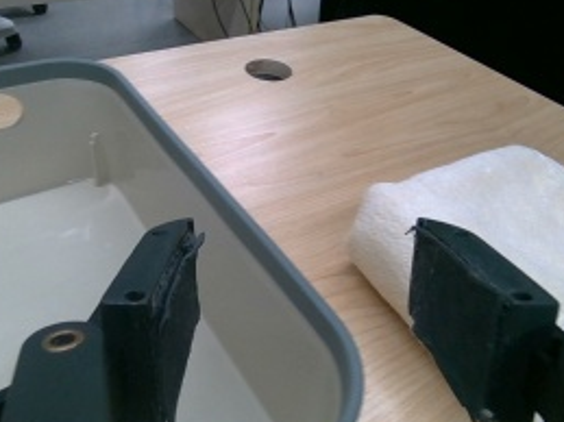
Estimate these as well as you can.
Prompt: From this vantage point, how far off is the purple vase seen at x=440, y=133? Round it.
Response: can't see any purple vase

Prompt: Which object, the spot at pixel x=301, y=357 or the spot at pixel x=64, y=283, has more distance to the camera?
Response: the spot at pixel x=64, y=283

Prompt: how far the spot at pixel x=155, y=85 from the spot at pixel x=236, y=16
Round it.
Response: 135 centimetres

Prompt: Where in the image do you see the tub, and how far from the camera (in cm)?
Response: x=262, y=283, 19 centimetres

